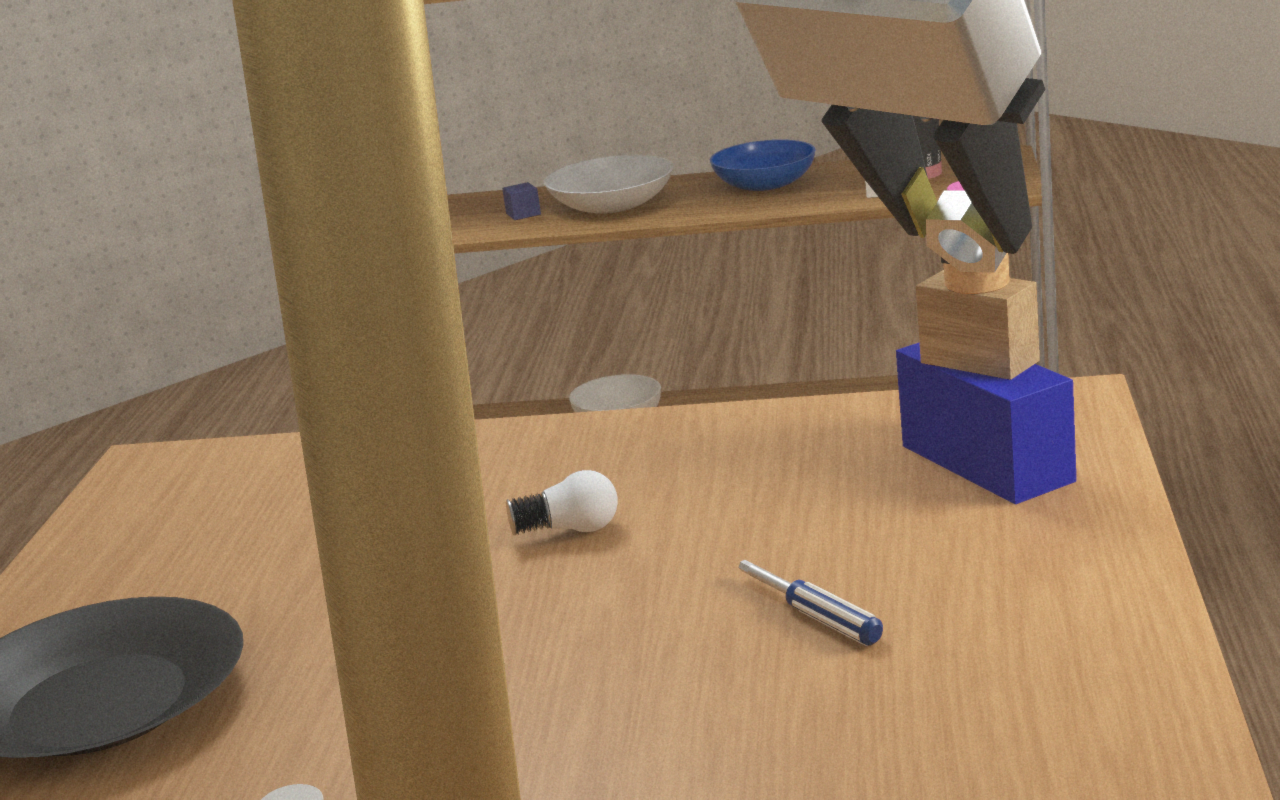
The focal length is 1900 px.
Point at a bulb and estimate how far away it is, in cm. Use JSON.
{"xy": [566, 505], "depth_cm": 126.1}
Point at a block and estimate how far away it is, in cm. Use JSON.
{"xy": [979, 328], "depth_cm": 124.8}
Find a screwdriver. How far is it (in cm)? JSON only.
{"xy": [822, 606], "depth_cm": 111.9}
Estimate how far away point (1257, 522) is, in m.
2.721
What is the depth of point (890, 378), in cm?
255.4
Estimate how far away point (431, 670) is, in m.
0.581
